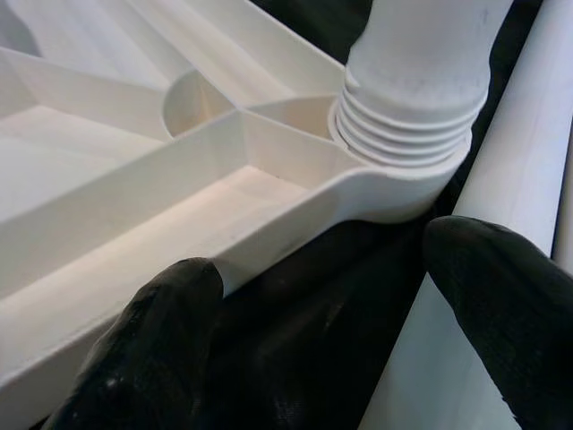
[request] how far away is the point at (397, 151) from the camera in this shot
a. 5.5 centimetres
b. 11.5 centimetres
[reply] b
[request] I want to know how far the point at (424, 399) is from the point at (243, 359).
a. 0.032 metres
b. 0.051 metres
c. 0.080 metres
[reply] b
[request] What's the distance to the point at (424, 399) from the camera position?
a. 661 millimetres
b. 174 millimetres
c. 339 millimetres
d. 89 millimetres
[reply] d
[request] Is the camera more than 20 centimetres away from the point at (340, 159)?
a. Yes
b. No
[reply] b
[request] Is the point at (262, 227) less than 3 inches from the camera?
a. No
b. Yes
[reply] a
